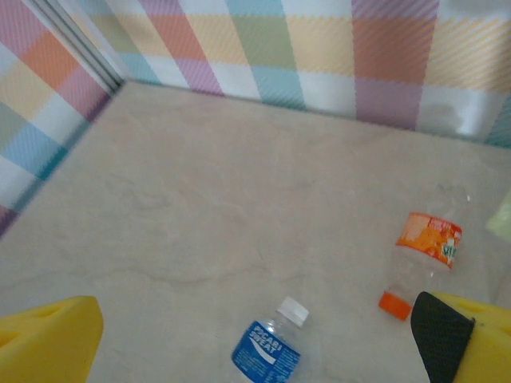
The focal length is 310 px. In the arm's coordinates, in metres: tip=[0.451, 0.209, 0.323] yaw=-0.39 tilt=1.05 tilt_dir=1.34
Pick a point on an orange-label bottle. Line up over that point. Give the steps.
Orange-label bottle: at (423, 247)
Spot straight below the gripper: (331, 368)
Gap right in the picture ≈ 0.111 m
Gap up in the picture ≈ 0.104 m
Picture right, in the arm's axes = (cos(yaw), sin(yaw)) = (cos(-0.39), sin(-0.39)) = (0.925, -0.380)
Picture up, in the arm's axes = (-sin(yaw), cos(yaw)) = (0.380, 0.925)
Move = gap right × picture right + gap up × picture up = 0.111 × (0.925, -0.380) + 0.104 × (0.380, 0.925) = (0.142, 0.054) m
Target = tip + move = (0.451, 0.209) + (0.142, 0.054) = (0.593, 0.263) m
Distance to move = √(0.142² + 0.054²) = 0.152 m
Lined up before the move (within 0.02 m)? 0.152 ≥ 0.02, so no
